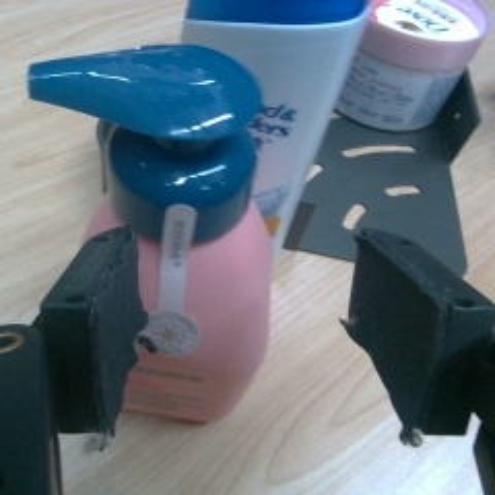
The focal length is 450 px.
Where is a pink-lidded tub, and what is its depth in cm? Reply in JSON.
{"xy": [423, 34], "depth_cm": 27.2}
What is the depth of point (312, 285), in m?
0.243
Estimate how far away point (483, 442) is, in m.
0.070
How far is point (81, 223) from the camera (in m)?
0.254
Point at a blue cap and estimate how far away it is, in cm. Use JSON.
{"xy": [174, 93], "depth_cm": 8.7}
